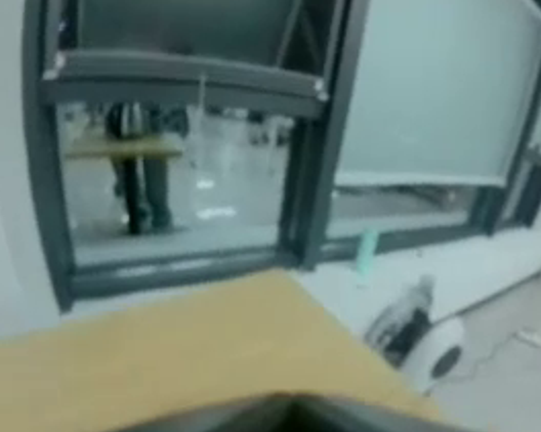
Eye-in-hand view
Prompt: Looking at this photo, would you say point (486, 9) is nearer to the camera than point (15, 265)? Reply YES or NO.
Response: NO

Prompt: Depth of point (402, 99) from the viewer? Measure in centimeters. Reply in plain English.
Response: Looking through the camera, point (402, 99) is about 118.3 centimeters away.

Prompt: For point (464, 248) and point (527, 426), how much farther from the camera is the first? Measure in centimeters. Reply in plain English.
Response: Along the optical axis, point (464, 248) lies beyond point (527, 426) by 79.3 centimeters.

Prompt: How far off is point (486, 9) from point (402, 99)? Measure in centimeters. Reply in plain English.
Response: The vector from point (402, 99) to point (486, 9) has a length of 70.1 centimeters.

Prompt: distance camera point (369, 33)
Measure in centimeters. Reply in plain English.
Response: The depth at point (369, 33) is 100.5 centimeters.

Prompt: Point (464, 248) from point (15, 265), distance? Measure in centimeters. Reply in plain English.
Response: The straight-line distance between point (464, 248) and point (15, 265) is 203.8 centimeters.

